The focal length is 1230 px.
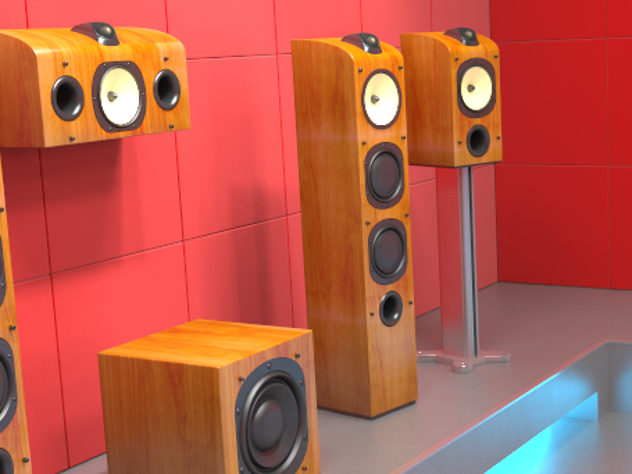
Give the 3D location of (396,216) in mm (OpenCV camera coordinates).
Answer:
(223, -57, 3394)

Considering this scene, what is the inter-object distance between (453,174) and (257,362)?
1.30 metres

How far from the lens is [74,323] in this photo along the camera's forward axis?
10.3 ft

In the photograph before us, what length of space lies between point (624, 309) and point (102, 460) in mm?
2187

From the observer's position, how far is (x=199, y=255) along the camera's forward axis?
354 cm

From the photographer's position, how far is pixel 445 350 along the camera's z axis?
3973mm

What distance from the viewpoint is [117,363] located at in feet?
9.20

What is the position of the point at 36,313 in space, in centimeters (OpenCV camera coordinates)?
(-67, 19, 304)

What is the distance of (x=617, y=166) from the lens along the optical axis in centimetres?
481

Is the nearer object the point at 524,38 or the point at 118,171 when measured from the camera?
the point at 118,171

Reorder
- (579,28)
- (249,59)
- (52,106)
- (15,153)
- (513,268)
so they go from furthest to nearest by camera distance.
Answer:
(513,268)
(579,28)
(249,59)
(15,153)
(52,106)

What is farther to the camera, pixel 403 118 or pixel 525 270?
pixel 525 270

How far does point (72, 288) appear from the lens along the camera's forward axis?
123 inches

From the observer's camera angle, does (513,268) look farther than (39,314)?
Yes

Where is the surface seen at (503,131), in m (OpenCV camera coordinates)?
(0.78, -0.44, 5.06)

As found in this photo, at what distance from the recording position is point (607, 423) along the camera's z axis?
4.01 m

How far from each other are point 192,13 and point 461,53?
81 cm

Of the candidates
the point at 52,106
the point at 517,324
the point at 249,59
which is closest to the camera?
the point at 52,106

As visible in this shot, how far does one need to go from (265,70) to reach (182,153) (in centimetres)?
46

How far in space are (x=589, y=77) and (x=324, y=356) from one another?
1.96 metres

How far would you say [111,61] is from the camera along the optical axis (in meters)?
2.97

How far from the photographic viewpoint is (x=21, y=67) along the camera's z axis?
8.95 feet

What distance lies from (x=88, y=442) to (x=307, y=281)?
2.43 feet
